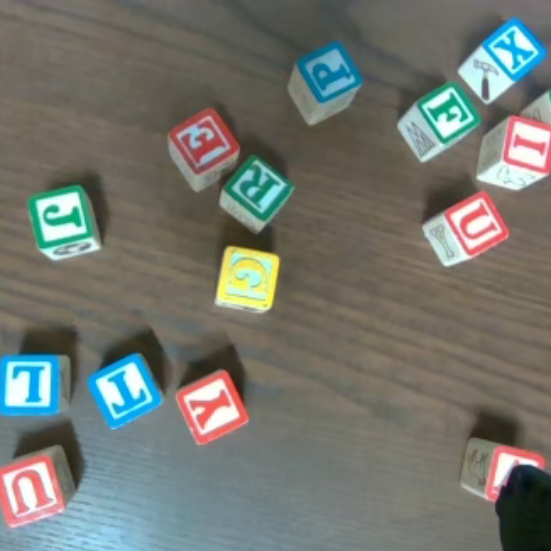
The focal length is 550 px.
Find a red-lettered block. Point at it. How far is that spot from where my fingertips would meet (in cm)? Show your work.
Where the fingertips would meet: pixel (226, 498), depth ≈ 9.5 cm
Red-lettered block: pixel (212, 404), depth ≈ 28.6 cm
Ahead = object depth - fingertip depth = 28.6 - 9.5 = 19.1 cm
Right of the fingertips ≈ -1.0 cm
Down from the fingertips ≈ 1.8 cm
Total distance = √(ahead² + right² + down²) = √(19.1² + (-1.0)² + 1.8²) = 19.2 cm
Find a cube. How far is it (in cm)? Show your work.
Location: (440, 119)
Edge pixels: (423, 98), (453, 143)
Size in the image = √((453 - 423)² + (143 - 98)²) = 54 px
Physical size ≈ 3.1 cm
Depth = focal length × physical size / size in the image = 550 × 3.1 / 54 = 31.6 cm
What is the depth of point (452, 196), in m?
0.340
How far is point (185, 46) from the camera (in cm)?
33.6
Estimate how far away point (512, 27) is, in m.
0.320
